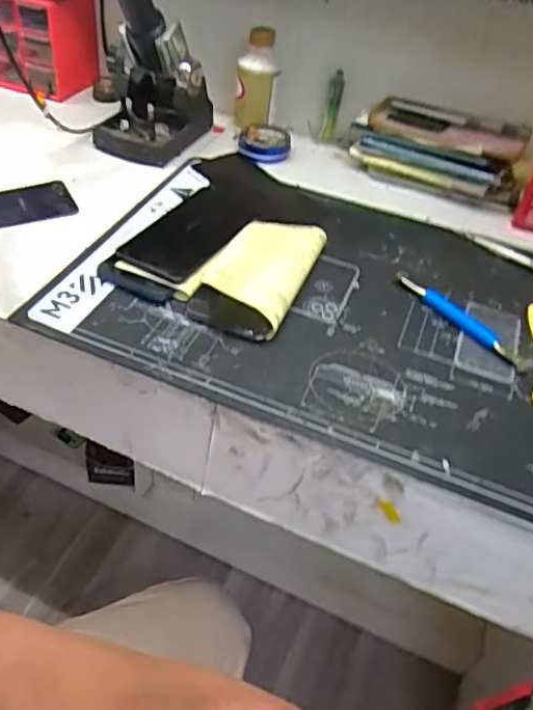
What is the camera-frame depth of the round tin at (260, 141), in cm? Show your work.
Opposite edges: (237, 144), (291, 144)
True size parallel to the image plane ≈ 6.6 cm
Size in the image = 291 − 237 = 54 px
Focal length ≈ 600 px
Distance = focal length × true size / size in the image = 600 × 6.6 / 54 = 73.3 cm
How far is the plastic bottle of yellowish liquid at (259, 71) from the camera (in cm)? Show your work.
Opposite edges: (260, 25), (254, 124)
True size parallel to the image plane ≈ 12.2 cm
Size in the image = √((260 − 254)² + (124 − 25)²) = 99 px
Distance = focal length × true size / size in the image = 600 × 12.2 / 99 = 73.9 cm
